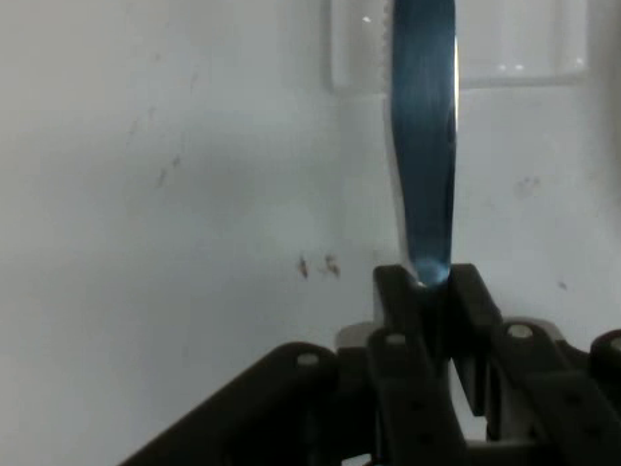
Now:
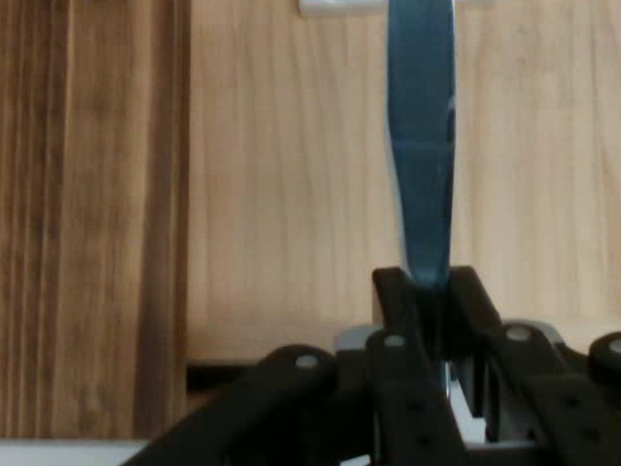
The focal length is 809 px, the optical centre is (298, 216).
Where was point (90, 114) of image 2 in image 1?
out of view
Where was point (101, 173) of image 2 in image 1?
out of view
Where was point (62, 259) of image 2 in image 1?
out of view
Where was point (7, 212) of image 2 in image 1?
out of view
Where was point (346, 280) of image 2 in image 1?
out of view
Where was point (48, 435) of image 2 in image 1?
out of view
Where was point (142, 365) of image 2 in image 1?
out of view
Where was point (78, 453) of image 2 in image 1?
out of view
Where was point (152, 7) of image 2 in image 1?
out of view
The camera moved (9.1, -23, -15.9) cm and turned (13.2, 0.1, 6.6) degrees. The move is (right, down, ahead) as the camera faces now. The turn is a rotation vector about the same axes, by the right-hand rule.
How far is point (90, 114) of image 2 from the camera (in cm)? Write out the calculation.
Match in image 1: out of view, so can't triangulate
Depth ≈ 33.6 cm
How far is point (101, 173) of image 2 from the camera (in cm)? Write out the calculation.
Match in image 1: out of view, so can't triangulate
Depth ≈ 33.1 cm
